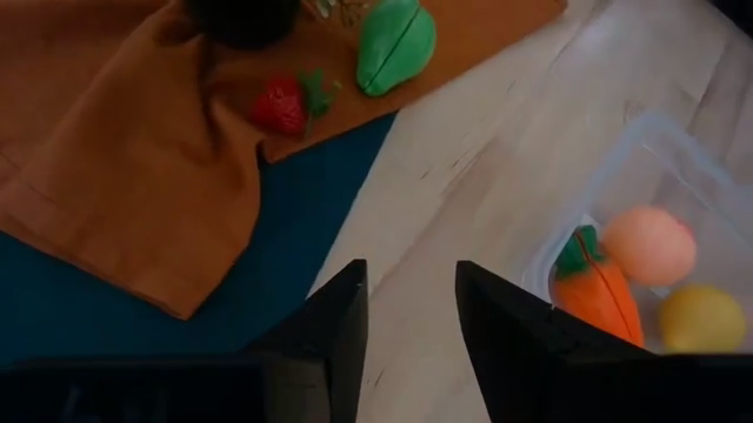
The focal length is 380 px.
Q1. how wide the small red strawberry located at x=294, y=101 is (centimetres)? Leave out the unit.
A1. 3.3

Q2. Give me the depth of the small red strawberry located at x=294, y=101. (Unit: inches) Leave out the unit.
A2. 8.2

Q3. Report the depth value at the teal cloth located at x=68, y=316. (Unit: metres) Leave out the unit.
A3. 0.172

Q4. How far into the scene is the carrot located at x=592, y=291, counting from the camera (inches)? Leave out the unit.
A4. 8.6

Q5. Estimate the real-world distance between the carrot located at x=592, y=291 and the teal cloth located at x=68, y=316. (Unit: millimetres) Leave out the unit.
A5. 269

